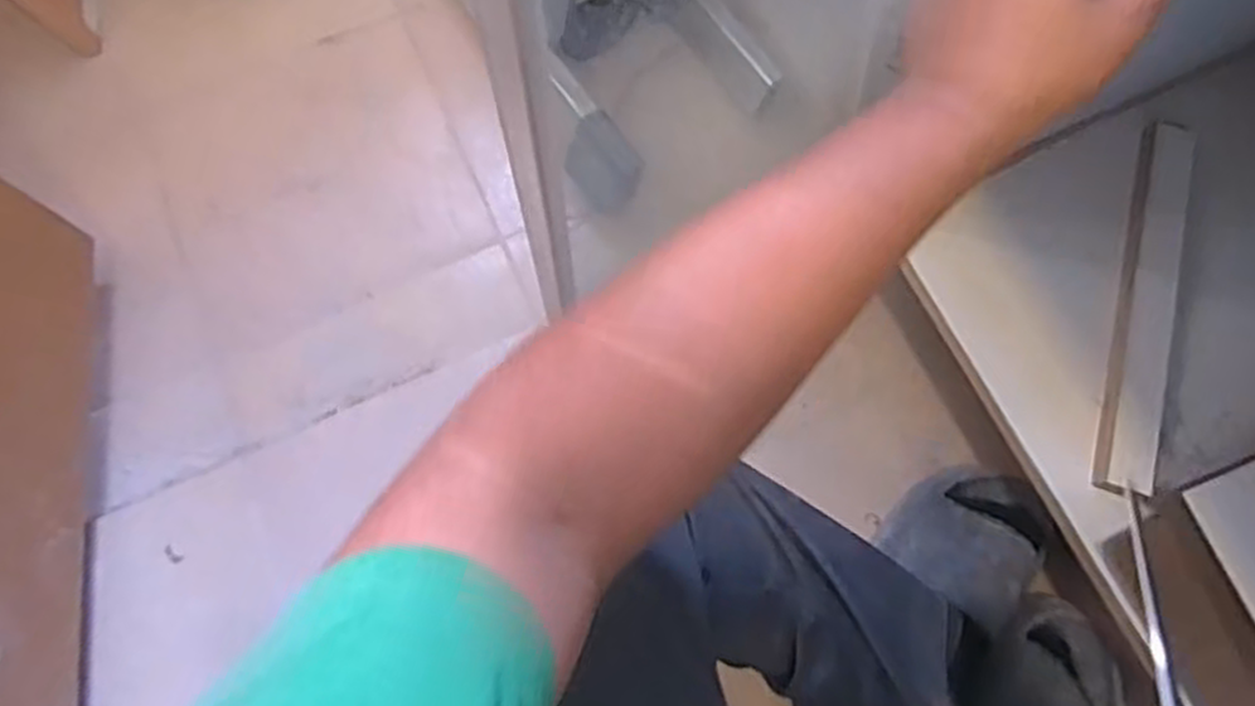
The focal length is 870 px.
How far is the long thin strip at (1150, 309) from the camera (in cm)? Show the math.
Opposite edges: (1173, 125), (1120, 495)
Physical span ≈ 30.2 cm
Span in pixels = √((1173 - 1120)² + (495 - 125)²) = 374 px
Distance from the camera = focal length · physical span / span in pixels = 870 · 30.2 / 374 = 70.3 cm
